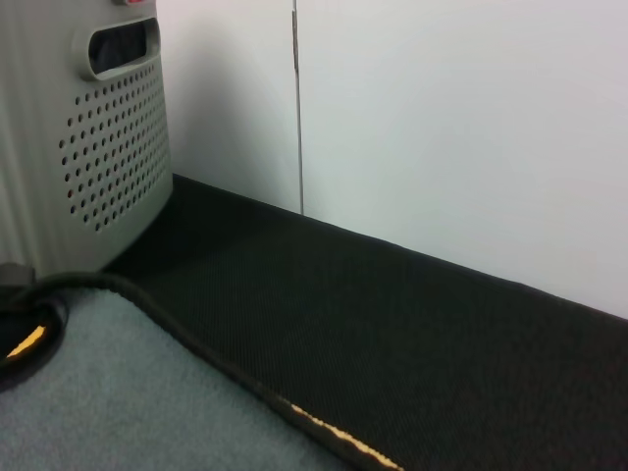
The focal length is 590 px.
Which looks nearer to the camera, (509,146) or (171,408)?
(171,408)

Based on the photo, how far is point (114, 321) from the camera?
349mm

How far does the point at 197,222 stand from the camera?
0.495m

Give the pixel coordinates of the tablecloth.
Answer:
(412,325)

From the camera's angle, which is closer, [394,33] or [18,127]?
[18,127]

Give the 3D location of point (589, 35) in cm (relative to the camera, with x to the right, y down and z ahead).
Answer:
(14.3, -10.7, 32.0)

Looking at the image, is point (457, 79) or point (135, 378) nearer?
point (135, 378)

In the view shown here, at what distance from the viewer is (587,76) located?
0.328 meters

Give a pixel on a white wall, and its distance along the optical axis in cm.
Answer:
(442,129), 39.7 cm

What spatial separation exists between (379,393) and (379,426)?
0.074 ft

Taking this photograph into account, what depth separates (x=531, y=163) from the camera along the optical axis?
36.8 cm

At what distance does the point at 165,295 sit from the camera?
382 mm

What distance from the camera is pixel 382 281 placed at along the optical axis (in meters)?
0.398

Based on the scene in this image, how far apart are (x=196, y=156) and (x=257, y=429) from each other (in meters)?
0.379

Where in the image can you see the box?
[99,137]

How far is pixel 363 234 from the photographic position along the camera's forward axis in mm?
481

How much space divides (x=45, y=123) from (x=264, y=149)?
8.46 inches

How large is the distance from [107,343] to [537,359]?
234 mm

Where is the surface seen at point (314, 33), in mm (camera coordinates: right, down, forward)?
(-5, -150, 440)

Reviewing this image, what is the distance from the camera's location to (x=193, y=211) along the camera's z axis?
0.516 m
